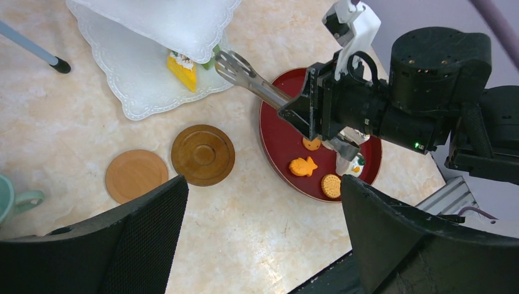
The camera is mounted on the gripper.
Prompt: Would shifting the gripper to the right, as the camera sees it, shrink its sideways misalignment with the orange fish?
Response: yes

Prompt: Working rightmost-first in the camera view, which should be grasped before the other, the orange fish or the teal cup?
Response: the orange fish

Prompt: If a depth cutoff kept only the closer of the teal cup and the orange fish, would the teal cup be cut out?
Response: no

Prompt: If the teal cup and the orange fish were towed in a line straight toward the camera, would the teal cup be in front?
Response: yes

